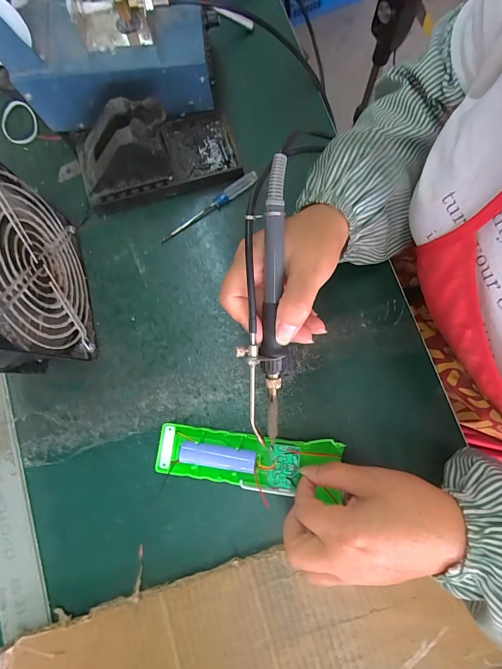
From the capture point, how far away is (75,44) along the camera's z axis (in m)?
0.30

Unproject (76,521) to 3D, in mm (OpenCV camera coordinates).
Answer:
(-152, 164, 305)

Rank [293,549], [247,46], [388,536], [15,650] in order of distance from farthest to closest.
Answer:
[247,46] → [15,650] → [293,549] → [388,536]

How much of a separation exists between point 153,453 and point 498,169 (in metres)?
0.35

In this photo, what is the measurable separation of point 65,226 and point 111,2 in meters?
0.20

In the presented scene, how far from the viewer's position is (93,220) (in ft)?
1.17

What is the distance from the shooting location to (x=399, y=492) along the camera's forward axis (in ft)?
0.72

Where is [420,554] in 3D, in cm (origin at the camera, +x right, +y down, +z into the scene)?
(10.6, 13.8, 20.9)

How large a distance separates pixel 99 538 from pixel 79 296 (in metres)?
0.22

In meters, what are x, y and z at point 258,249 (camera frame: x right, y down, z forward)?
(0.006, -0.058, 0.228)

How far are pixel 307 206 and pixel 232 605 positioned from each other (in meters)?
0.33

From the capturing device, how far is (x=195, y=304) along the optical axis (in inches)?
13.32

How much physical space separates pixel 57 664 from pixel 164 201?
1.384ft

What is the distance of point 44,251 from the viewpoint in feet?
0.93

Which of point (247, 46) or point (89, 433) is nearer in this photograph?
point (89, 433)

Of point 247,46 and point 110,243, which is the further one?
point 247,46

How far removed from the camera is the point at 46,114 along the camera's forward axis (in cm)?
34.3

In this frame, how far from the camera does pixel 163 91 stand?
1.082 feet

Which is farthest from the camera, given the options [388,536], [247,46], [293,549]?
[247,46]

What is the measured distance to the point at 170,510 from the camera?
0.31m

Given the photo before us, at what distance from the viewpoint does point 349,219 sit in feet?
0.82

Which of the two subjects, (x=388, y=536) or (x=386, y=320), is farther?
(x=386, y=320)

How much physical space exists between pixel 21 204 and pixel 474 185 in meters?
0.33
